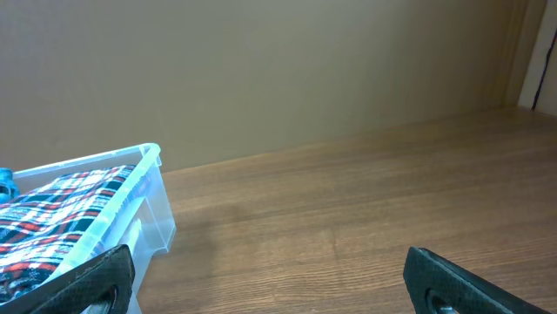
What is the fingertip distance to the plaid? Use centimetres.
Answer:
31
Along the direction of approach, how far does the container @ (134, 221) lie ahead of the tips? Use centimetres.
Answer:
19
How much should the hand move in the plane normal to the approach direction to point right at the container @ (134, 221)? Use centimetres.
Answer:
16 left and 13 down
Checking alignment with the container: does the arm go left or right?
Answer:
left
